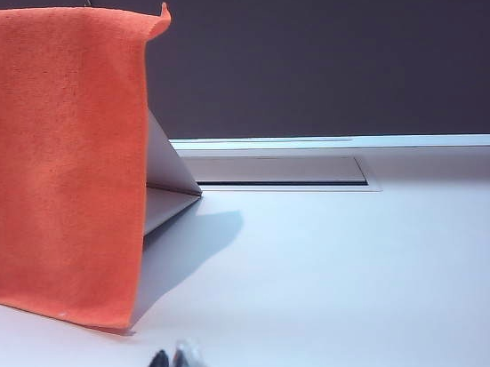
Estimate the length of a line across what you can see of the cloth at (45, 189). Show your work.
True size ≈ 23.8 cm
Endpoints: (45, 8), (45, 315)
Size in the image = 315 − 8 = 307 px
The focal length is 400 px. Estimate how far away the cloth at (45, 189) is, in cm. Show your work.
Distance = focal length × true size ÷ size in the image = 400 × 23.8 ÷ 307 = 31.0 cm
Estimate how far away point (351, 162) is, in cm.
57.4
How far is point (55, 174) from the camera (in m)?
0.32
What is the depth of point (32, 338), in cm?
31.0
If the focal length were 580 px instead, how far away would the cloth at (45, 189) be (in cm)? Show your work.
Distance = focal length × true size ÷ size in the image = 580 × 23.8 ÷ 307 = 45.0 cm
